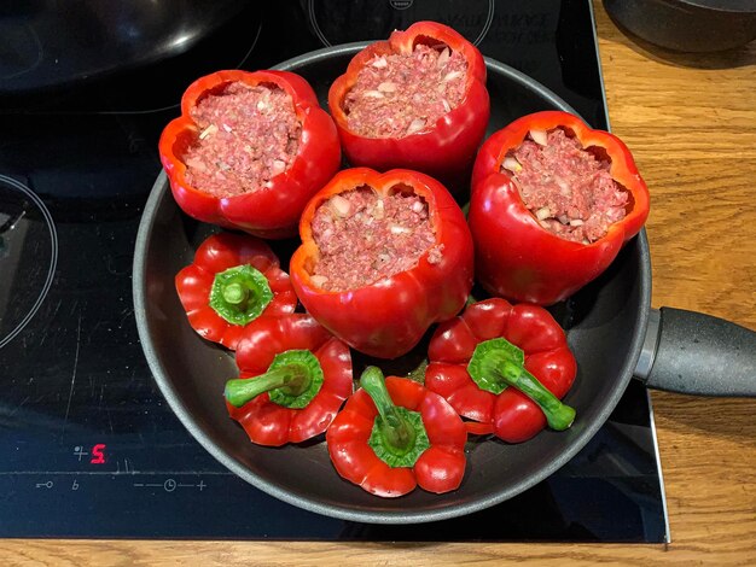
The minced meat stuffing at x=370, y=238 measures 5.8 centimeters across.
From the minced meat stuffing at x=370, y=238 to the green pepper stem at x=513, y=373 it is 10.0 centimeters.
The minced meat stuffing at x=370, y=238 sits 51.2 centimeters from the camera.
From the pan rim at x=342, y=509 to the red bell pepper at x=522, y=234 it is 16.4 centimeters.
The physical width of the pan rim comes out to 25.0 centimeters.
